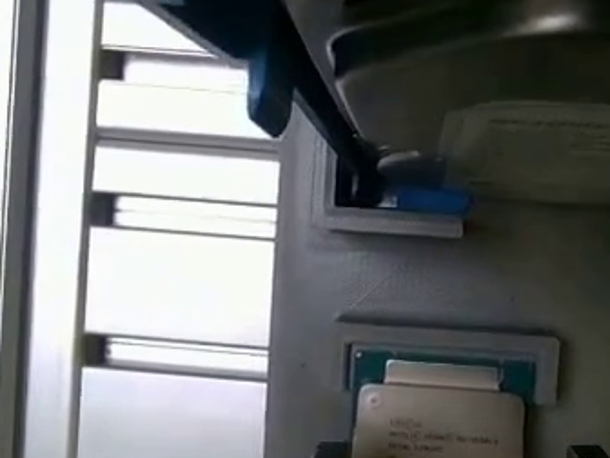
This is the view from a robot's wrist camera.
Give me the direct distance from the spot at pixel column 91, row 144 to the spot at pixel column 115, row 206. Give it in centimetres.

approx. 1.8 centimeters

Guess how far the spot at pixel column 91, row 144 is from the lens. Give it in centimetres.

approx. 20.4 centimeters

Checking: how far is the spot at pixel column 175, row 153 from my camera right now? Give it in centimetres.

approx. 20.1 centimeters

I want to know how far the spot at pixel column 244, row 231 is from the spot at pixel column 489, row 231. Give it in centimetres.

approx. 6.6 centimeters

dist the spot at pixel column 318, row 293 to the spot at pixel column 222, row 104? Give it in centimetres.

approx. 5.7 centimeters

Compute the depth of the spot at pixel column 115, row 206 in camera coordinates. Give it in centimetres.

approx. 20.6 centimeters

